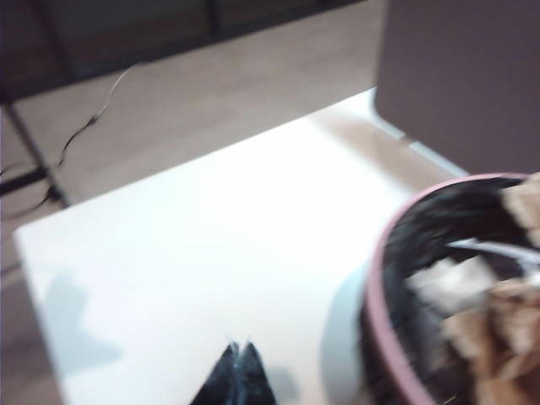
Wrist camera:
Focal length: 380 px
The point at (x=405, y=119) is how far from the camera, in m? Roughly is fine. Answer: About 0.73 m
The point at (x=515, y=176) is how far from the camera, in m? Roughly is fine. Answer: About 0.31 m
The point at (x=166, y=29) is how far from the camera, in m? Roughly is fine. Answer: About 2.66 m
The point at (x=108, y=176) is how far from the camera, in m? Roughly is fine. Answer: About 1.81 m
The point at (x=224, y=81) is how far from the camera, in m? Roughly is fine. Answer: About 2.46 m
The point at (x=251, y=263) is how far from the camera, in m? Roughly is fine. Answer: About 0.58 m
